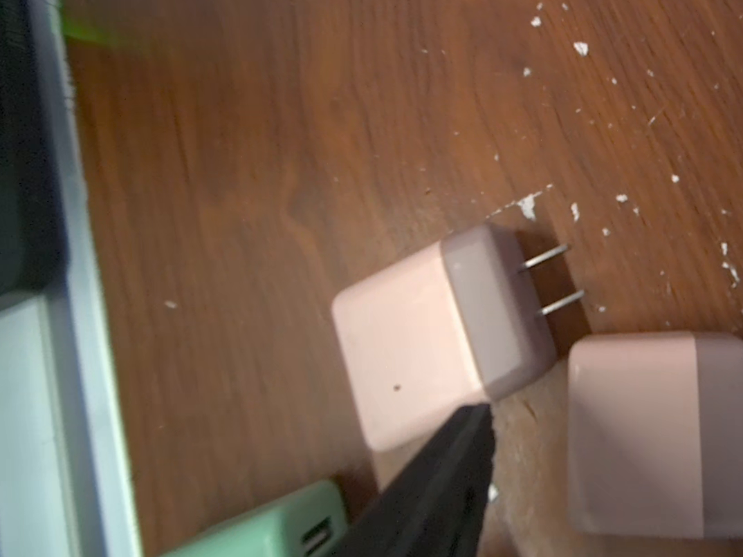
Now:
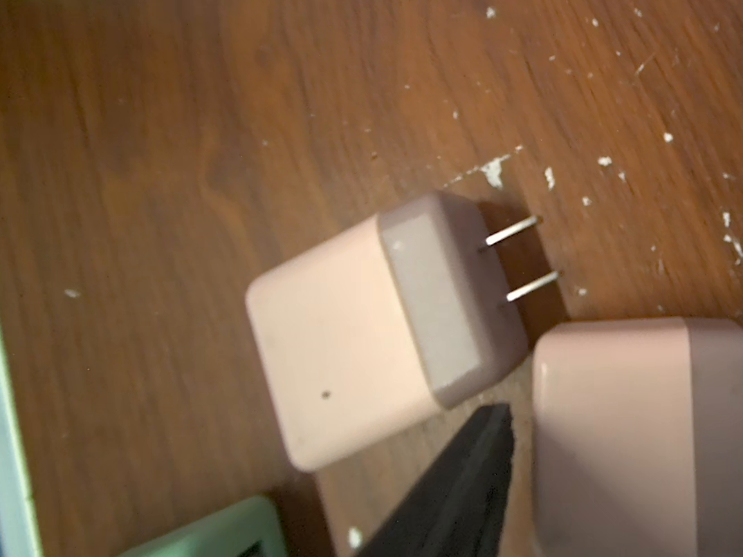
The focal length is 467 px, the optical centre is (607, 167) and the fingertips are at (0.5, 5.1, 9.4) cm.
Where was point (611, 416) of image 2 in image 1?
[632, 409]
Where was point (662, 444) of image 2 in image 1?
[674, 432]
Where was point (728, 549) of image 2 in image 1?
[730, 520]
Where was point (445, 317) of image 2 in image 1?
[495, 326]
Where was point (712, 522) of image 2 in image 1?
[715, 497]
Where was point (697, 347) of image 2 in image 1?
[703, 355]
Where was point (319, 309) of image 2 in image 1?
[392, 318]
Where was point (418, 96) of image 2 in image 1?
[465, 141]
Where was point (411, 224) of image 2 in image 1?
[468, 249]
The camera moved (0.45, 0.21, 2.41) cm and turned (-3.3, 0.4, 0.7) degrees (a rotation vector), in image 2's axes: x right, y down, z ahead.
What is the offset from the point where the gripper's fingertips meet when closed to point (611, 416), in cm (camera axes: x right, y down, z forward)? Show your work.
In image 1: (632, 409)
Lens distortion: small
Corrected for the turn = (632, 409) rotated by (3.3, -0.4, -0.7) degrees = (631, 375)
Parallax in y = 375 - 416 = -41 px
Pixels from centre = 375 - 167 = 208 px
Depth = (focal length * move down - pixels from centre * move ahead) / parallax = (467 * 0.21 - 208 * 2.41) / (-41) = (98.07 - 501.28) / (-41) = -403.21 / (-41) = 9.8 cm
Right of the camera ≈ 0.1 cm
Down from the camera ≈ 4.9 cm
Offset = (right, down, depth) - fingertips = (0.1, 4.9, 9.8) - (0.5, 5.1, 9.4) = (-0.4, -0.2, 0.4) cm
Would the fingertips close on that exact spot? yes
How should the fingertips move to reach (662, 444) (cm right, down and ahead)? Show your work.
In image 1: (674, 432)
Lens distortion: small
Corrected for the turn = (674, 432) rotated by (3.3, -0.4, -0.7) degrees = (672, 397)
Parallax in y = 397 - 444 = -47 px
Pixels from centre = 397 - 167 = 230 px
Depth = (focal length * move down - pixels from centre * move ahead) / parallax = (467 * 0.21 - 230 * 2.41) / (-47) = (98.07 - 554.3) / (-47) = -456.23 / (-47) = 9.7 cm
Right of the camera ≈ 1.1 cm
Down from the camera ≈ 5.4 cm
Offset = (right, down, depth) - fingertips = (1.1, 5.4, 9.7) - (0.5, 5.1, 9.4) = (0.6, 0.3, 0.3) cm
Would the fingertips close on that exact spot? yes
